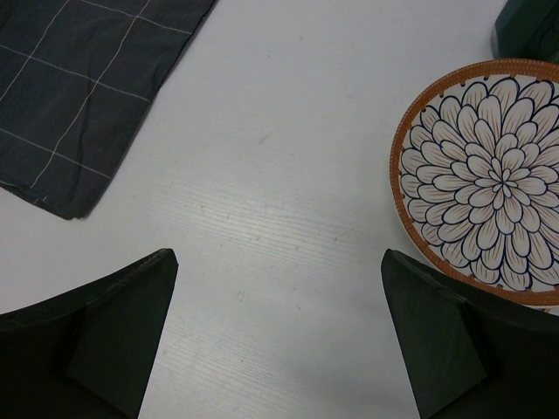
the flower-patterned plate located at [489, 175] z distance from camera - 0.30 m
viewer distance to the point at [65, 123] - 0.36 m
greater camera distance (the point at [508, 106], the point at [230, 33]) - the point at [230, 33]
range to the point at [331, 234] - 0.31 m
